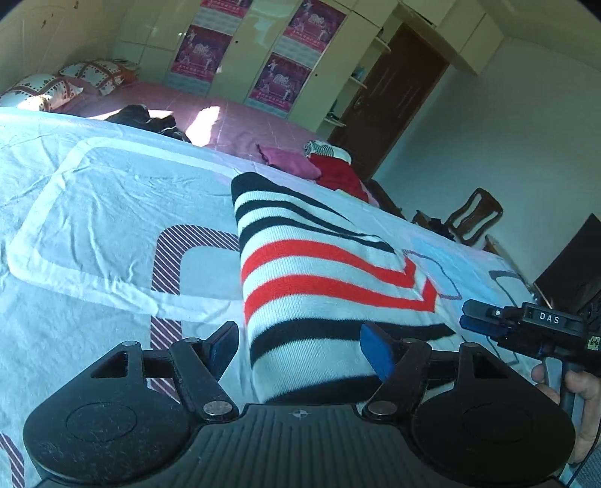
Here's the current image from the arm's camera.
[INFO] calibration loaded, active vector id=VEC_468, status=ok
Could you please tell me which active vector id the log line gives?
VEC_468
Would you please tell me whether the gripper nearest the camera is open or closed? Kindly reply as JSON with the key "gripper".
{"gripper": "open"}
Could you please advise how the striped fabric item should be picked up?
Pinch a fold of the fabric gently and lift it slowly so the knit doesn't snag or stretch.
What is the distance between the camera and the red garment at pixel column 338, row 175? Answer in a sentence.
In camera coordinates, the red garment at pixel column 338, row 175 has a depth of 134cm.
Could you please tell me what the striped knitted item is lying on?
A light blue patterned sheet
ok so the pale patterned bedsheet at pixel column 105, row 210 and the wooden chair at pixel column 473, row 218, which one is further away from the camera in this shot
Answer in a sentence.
Of the pale patterned bedsheet at pixel column 105, row 210 and the wooden chair at pixel column 473, row 218, the one sitting further away is the wooden chair.
